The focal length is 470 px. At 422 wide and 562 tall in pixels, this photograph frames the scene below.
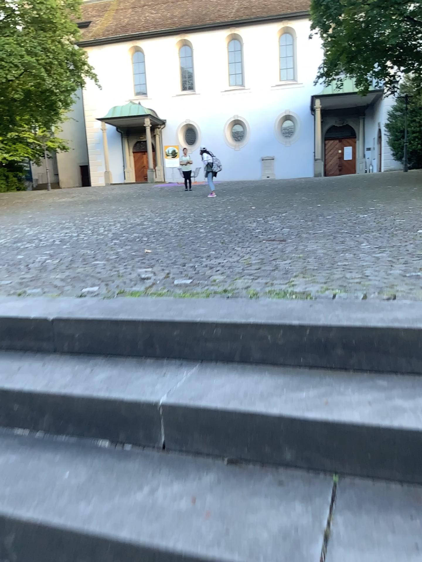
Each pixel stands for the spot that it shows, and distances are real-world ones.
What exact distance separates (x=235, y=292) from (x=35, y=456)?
1097mm

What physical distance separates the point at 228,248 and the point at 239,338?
2341 mm

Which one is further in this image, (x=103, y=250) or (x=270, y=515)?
(x=103, y=250)

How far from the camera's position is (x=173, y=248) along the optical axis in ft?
13.1

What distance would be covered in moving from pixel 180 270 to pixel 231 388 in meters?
1.67

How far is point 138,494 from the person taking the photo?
3.76 feet

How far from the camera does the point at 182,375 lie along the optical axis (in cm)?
149

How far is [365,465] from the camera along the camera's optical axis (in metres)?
1.11

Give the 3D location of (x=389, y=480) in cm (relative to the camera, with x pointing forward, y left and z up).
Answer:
(111, -43, -49)

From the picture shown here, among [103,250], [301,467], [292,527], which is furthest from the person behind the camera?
[103,250]

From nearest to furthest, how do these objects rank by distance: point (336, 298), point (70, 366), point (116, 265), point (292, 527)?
point (292, 527) → point (70, 366) → point (336, 298) → point (116, 265)

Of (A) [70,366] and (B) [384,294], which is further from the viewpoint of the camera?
(B) [384,294]

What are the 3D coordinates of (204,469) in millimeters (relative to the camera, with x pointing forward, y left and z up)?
(1226, 15, -513)

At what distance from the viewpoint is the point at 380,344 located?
1.37 meters

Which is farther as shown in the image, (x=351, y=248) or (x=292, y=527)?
(x=351, y=248)

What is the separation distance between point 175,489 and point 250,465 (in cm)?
21

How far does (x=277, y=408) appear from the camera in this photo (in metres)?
1.24

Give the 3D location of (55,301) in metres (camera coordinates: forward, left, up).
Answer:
(2.11, 0.70, -0.12)

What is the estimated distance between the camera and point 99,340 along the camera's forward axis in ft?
5.62

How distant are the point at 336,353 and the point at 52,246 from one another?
382 centimetres

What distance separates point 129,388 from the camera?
1426mm

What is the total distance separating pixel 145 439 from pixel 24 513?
34cm

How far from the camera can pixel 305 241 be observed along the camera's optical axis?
3.90 meters
